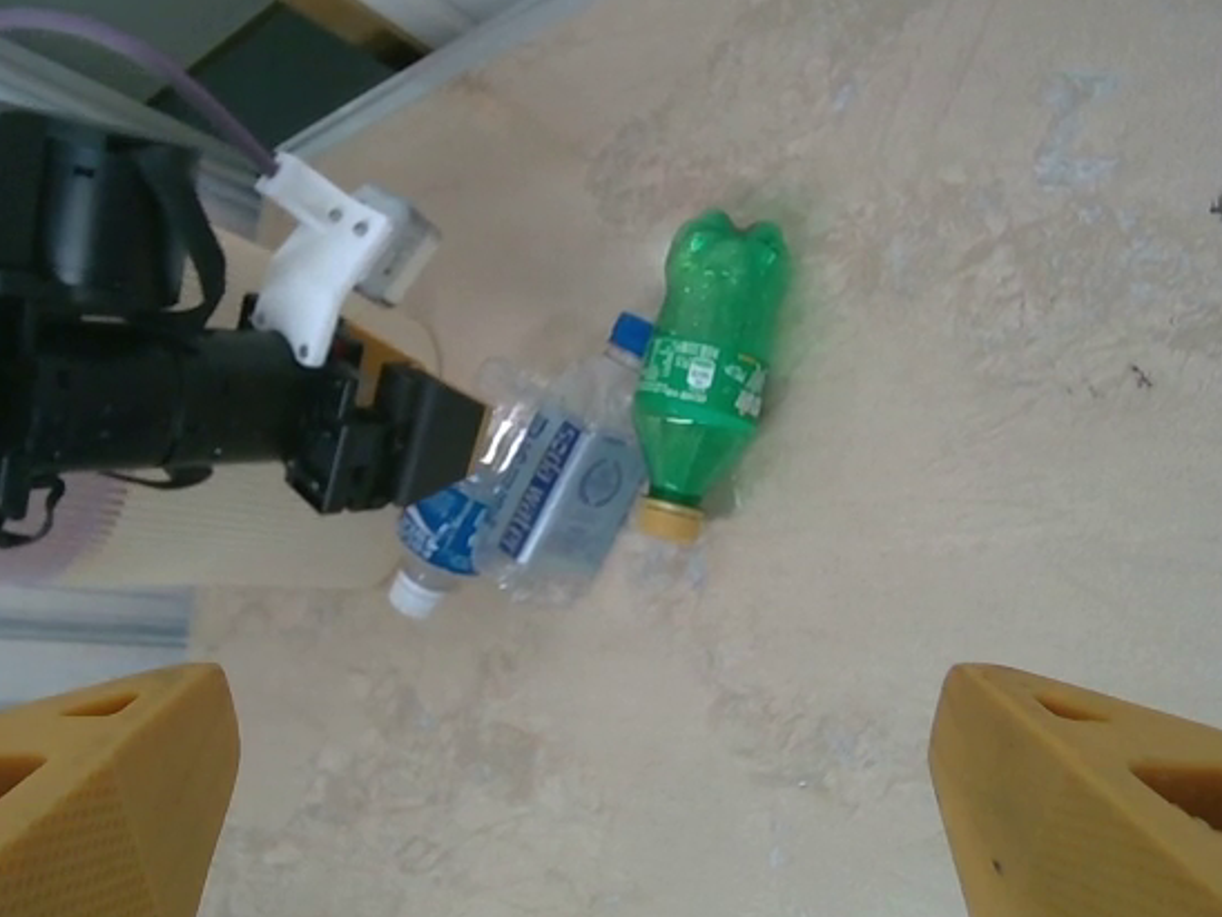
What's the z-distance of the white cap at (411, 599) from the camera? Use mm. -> ~521 millimetres.
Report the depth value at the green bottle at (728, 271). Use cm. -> ~42.0 centimetres.
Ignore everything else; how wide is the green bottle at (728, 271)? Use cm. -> ~5.7 centimetres.
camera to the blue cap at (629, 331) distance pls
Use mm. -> ~463 millimetres.
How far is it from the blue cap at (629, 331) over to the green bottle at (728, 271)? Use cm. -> ~6.7 centimetres.
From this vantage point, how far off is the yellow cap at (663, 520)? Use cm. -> ~41.5 centimetres.
